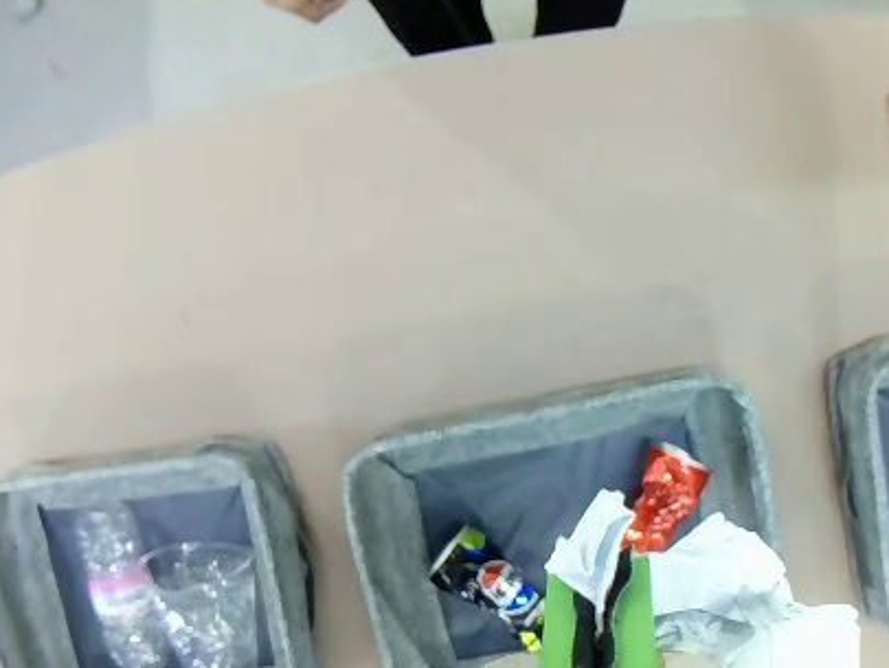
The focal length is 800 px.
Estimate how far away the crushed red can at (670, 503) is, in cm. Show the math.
Real span: about 4.1 cm
Endpoints: (639, 493), (693, 511)
Apparent span = sqrt((693 - 639)^2 + (511 - 493)^2) = 57 px
Depth = focal length * real span / apparent span = 800 * 4.1 / 57 = 57.5 cm
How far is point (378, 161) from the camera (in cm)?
58.7
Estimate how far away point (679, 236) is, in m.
0.595
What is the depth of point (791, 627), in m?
0.144
